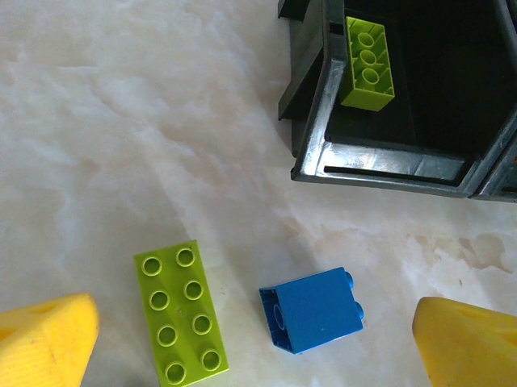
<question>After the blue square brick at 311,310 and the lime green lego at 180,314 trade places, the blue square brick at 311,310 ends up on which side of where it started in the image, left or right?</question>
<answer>left</answer>
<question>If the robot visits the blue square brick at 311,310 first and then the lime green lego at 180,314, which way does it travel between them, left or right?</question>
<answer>left</answer>
